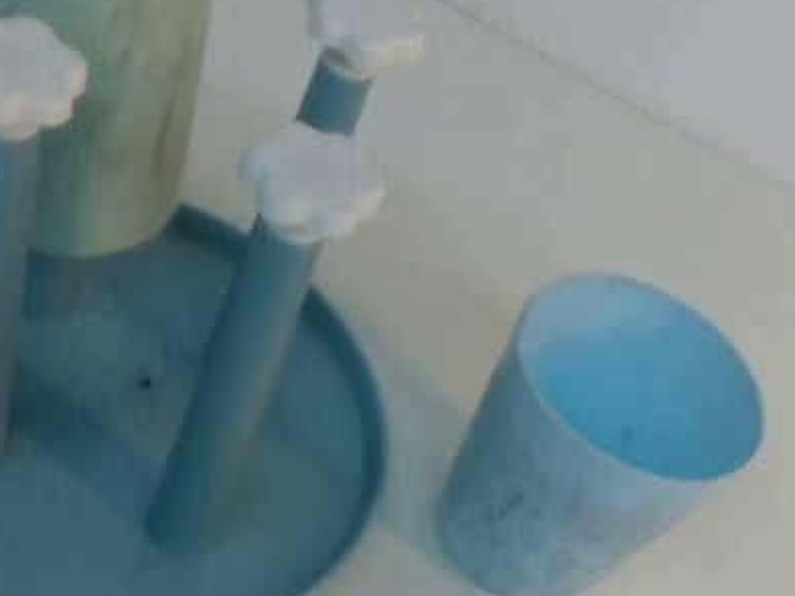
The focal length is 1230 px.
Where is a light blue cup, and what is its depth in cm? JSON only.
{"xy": [603, 463], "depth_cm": 33.2}
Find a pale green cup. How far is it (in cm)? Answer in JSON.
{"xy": [104, 94], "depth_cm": 31.8}
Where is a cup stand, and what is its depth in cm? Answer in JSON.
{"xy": [88, 530], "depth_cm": 37.2}
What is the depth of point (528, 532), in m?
0.371
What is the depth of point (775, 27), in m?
0.546
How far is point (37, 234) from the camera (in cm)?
35.1
